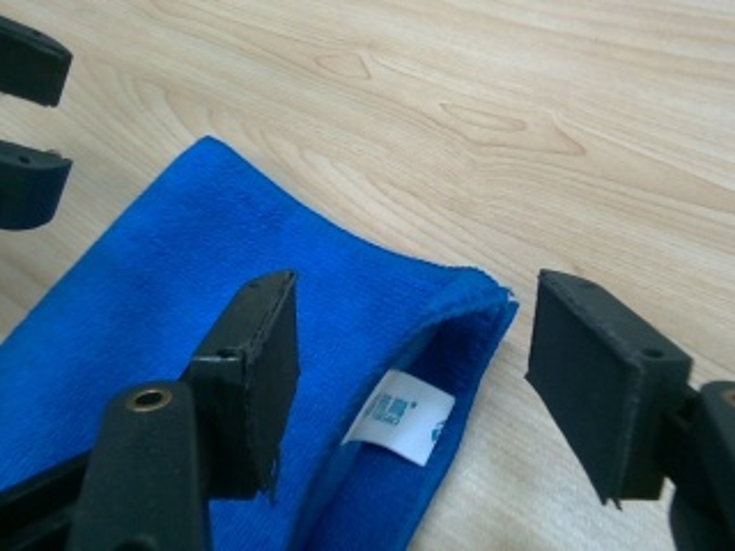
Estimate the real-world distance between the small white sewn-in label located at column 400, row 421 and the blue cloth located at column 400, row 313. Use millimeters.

Close to 33 millimeters.

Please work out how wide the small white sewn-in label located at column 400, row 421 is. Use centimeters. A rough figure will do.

Maybe 2 centimeters.

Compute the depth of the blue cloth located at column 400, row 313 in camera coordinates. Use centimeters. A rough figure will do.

Approximately 15 centimeters.

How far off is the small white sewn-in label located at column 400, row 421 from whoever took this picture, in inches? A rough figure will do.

I'd estimate 5 inches.

